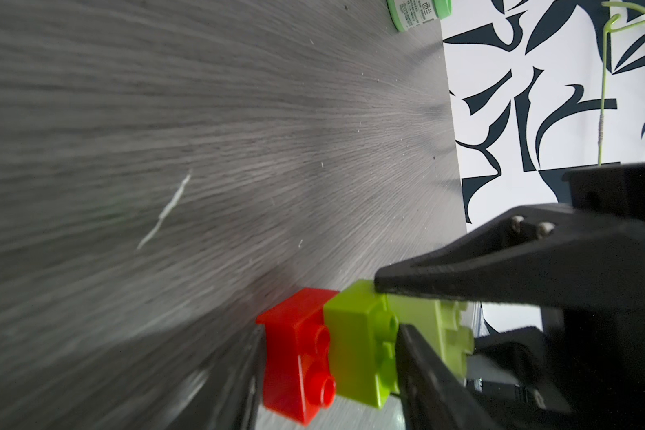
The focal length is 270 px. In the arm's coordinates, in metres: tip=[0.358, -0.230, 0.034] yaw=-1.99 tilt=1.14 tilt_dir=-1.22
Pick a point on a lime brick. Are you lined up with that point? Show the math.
Lime brick: at (362, 354)
Where the gripper would land, going straight down: (322, 343)
Gap right in the image ≈ 0.002 m
Gap up in the image ≈ -0.002 m
Image right, in the arm's axes = (cos(yaw), sin(yaw)) = (cos(-1.99), sin(-1.99)) = (-0.407, -0.913)
Image up, in the arm's axes = (-sin(yaw), cos(yaw)) = (0.913, -0.407)
Move = gap right * image right + gap up * image up = 0.002 * (-0.407, -0.913) + (-0.002) * (0.913, -0.407) = (-0.003, -0.001) m
Goal = tip + move = (0.358, -0.230) + (-0.003, -0.001) = (0.355, -0.231) m
Length of the move = sqrt((-0.003)^2 + (-0.001)^2) = 0.003 m
Lined up (within 0.02 m)? 0.003 < 0.02, so yes
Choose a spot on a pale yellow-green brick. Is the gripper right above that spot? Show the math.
Pale yellow-green brick: at (440, 324)
Where the gripper would land, going straight down: (322, 343)
Gap right in the image ≈ 0.018 m
Gap up in the image ≈ 0.007 m
Image right, in the arm's axes = (cos(yaw), sin(yaw)) = (cos(-1.99), sin(-1.99)) = (-0.407, -0.913)
Image up, in the arm's axes = (-sin(yaw), cos(yaw)) = (0.913, -0.407)
Move = gap right * image right + gap up * image up = 0.018 * (-0.407, -0.913) + 0.007 * (0.913, -0.407) = (-0.001, -0.019) m
Goal = tip + move = (0.358, -0.230) + (-0.001, -0.019) = (0.357, -0.249) m
Length of the move = sqrt((-0.001)^2 + (-0.019)^2) = 0.019 m
Lined up (within 0.02 m)? 0.019 < 0.02, so yes
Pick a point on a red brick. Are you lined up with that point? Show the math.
Red brick: at (298, 367)
Where the gripper would land, going straight down: (322, 343)
Gap right in the image ≈ -0.012 m
Gap up in the image ≈ -0.004 m
Image right, in the arm's axes = (cos(yaw), sin(yaw)) = (cos(-1.99), sin(-1.99)) = (-0.407, -0.913)
Image up, in the arm's axes = (-sin(yaw), cos(yaw)) = (0.913, -0.407)
Move = gap right * image right + gap up * image up = -0.012 * (-0.407, -0.913) + (-0.004) * (0.913, -0.407) = (0.001, 0.013) m
Goal = tip + move = (0.358, -0.230) + (0.001, 0.013) = (0.359, -0.217) m
Length of the move = sqrt(0.001^2 + 0.013^2) = 0.013 m
Lined up (within 0.02 m)? 0.013 < 0.02, so yes
